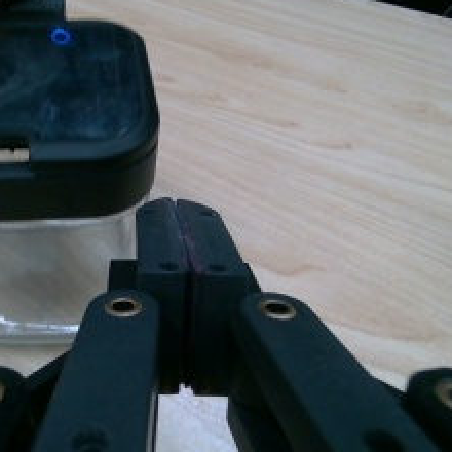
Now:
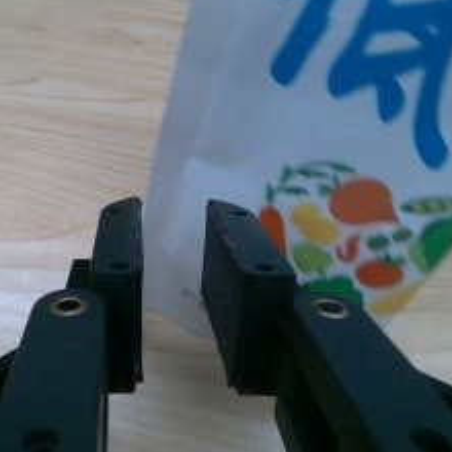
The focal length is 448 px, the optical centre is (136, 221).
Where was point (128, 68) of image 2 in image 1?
[451, 153]
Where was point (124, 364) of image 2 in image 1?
on the gripper
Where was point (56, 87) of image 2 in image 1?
[374, 159]
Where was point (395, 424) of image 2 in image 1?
on the gripper
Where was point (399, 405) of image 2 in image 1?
on the gripper
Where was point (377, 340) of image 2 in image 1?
on the gripper
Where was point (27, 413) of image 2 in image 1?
on the gripper
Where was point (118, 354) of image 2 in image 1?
on the gripper
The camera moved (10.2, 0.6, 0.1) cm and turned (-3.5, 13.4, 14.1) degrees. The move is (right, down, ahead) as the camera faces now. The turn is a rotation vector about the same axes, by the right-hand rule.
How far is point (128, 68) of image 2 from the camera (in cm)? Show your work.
Match in image 1: (451, 153)
Lens distortion: small
Corrected for the turn = (451, 153) rotated by (3.5, -13.4, -14.1) degrees = (293, 79)
Shift in x = 293 − 128 = 165 px
Pixels from centre = 293 − 136 = 157 px
Depth = (focal length × move right − pixels from centre × move ahead) ÷ shift = (448 × 10.2 − 157 × 0.1) ÷ 165 = (4569.6 − 15.7) ÷ 165 = 4553.9 ÷ 165 = 27.6 cm
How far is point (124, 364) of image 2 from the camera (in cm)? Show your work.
Match in image 1: it moves with the camera, so can't triangulate
Estimated depth ≈ 8.1 cm
